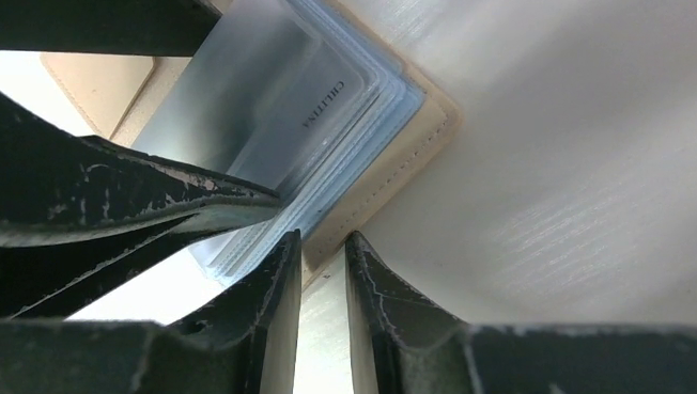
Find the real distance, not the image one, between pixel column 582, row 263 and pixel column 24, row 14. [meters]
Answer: 0.169 meters
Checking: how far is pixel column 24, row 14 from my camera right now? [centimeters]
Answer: 12.3 centimeters
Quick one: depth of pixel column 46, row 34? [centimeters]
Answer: 13.2 centimeters
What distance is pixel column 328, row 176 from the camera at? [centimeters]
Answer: 14.5 centimeters
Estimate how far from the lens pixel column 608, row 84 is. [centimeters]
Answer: 12.2 centimeters
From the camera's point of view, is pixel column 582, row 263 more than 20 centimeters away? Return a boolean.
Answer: False
